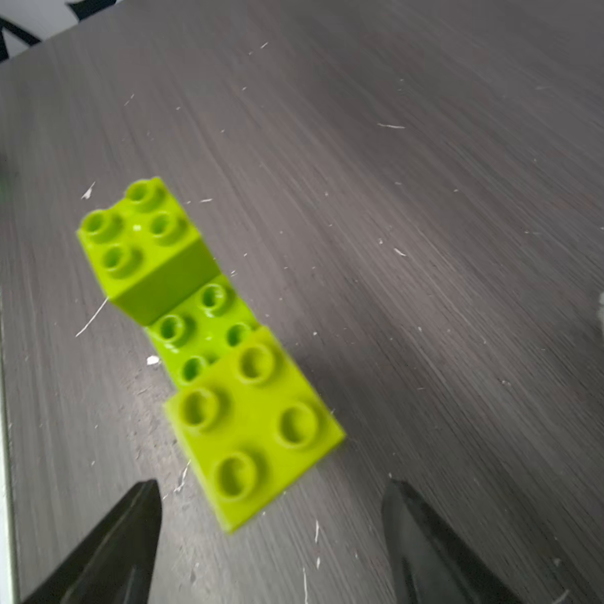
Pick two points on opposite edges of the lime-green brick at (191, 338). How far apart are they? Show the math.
Actual span ~ 3.1 cm
Opposite edges: (163, 360), (242, 300)
Apparent span = sqrt((242 - 163)**2 + (360 - 300)**2) = 99 px
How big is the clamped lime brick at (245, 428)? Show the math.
Actual span ~ 3.4 cm
Opposite edges: (194, 470), (307, 380)
Apparent span = sqrt((307 - 194)**2 + (470 - 380)**2) = 144 px
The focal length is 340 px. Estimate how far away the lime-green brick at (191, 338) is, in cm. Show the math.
Depth = focal length * actual span / apparent span = 340 * 3.1 / 99 = 10.6 cm
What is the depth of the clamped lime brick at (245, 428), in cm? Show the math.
Depth = focal length * actual span / apparent span = 340 * 3.4 / 144 = 8.0 cm
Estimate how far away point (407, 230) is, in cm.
25.6
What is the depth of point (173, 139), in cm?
34.7
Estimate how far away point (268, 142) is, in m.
0.320
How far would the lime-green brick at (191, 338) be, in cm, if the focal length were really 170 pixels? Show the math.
Depth = focal length * actual span / apparent span = 170 * 3.1 / 99 = 5.3 cm
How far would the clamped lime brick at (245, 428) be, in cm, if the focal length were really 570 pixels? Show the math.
Depth = focal length * actual span / apparent span = 570 * 3.4 / 144 = 13.5 cm
